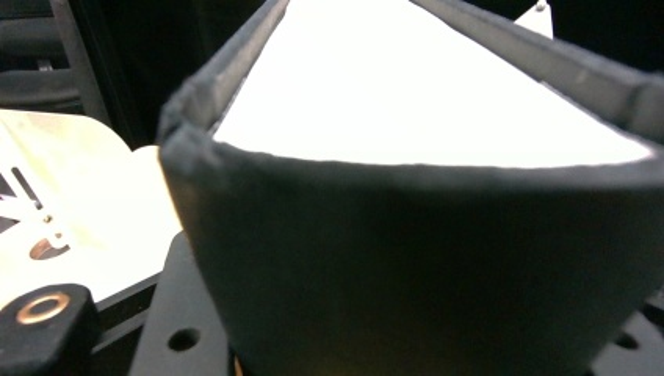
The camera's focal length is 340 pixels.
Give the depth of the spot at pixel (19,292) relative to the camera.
Around 34.7 centimeters
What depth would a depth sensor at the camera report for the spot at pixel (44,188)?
Around 35.0 centimeters
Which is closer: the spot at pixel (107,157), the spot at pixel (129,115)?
The spot at pixel (107,157)
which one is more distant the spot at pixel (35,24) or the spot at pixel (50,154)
The spot at pixel (35,24)
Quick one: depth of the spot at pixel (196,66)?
Around 127.7 centimeters
